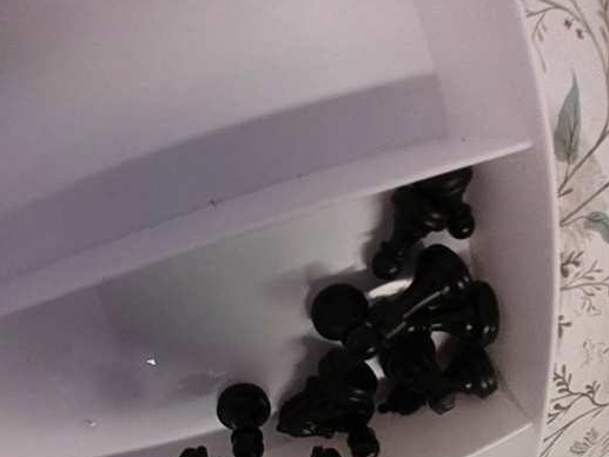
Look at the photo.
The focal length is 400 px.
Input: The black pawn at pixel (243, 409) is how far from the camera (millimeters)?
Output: About 107 mm from the camera.
